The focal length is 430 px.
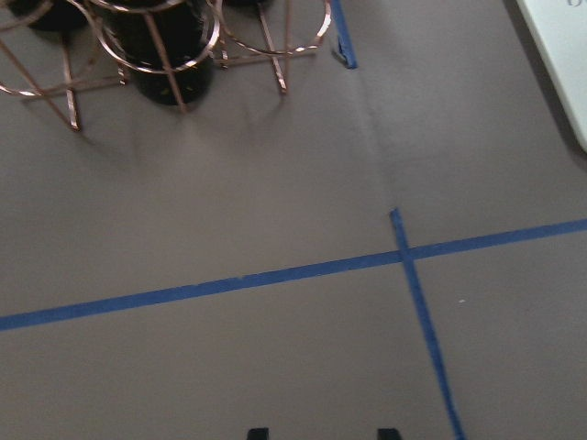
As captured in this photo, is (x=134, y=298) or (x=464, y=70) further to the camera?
(x=464, y=70)

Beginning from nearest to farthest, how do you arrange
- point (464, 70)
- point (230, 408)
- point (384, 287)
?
point (230, 408)
point (384, 287)
point (464, 70)

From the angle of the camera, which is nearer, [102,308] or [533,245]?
[102,308]

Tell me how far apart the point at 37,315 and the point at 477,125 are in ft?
1.285

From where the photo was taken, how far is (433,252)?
0.347 metres

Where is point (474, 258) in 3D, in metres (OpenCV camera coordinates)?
(0.148, 0.029, 0.349)

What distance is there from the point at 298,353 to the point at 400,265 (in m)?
0.106

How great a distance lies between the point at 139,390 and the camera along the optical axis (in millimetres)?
299

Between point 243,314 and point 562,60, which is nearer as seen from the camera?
point 243,314

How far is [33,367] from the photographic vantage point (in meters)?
0.297

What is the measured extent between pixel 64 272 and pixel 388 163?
271 mm

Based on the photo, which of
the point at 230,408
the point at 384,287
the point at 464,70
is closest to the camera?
the point at 230,408

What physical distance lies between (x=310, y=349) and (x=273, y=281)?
0.188 ft

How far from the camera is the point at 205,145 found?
356 millimetres

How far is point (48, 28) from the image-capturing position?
363mm

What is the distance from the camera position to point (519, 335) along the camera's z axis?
0.334 m

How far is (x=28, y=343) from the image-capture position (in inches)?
11.87

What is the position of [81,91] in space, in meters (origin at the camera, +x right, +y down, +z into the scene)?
(-0.179, -0.110, 0.358)

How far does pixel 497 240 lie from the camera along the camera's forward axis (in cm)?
35.5

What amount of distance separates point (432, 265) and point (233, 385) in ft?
0.589

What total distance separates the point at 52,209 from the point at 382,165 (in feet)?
0.879

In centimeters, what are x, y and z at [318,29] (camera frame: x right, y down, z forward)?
(2.3, -18.0, 39.8)

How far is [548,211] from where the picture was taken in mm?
367
